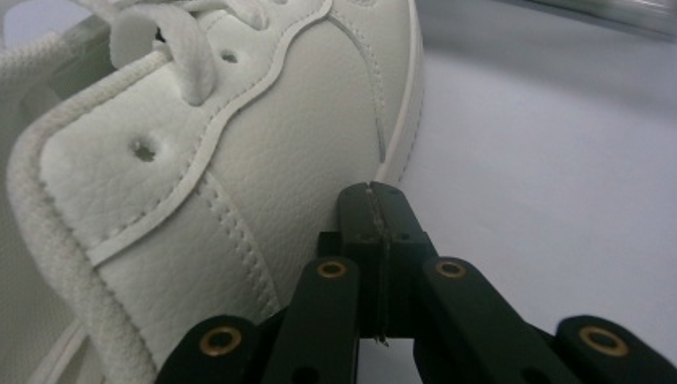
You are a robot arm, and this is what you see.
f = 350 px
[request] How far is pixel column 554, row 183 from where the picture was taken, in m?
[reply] around 0.142 m
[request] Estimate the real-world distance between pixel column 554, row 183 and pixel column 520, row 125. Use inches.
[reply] around 1.1 in
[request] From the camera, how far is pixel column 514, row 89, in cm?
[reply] around 15.8 cm
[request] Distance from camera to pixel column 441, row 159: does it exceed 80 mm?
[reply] yes
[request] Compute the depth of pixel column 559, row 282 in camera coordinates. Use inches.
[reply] around 5.1 in
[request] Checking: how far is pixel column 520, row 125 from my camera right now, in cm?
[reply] around 15.2 cm
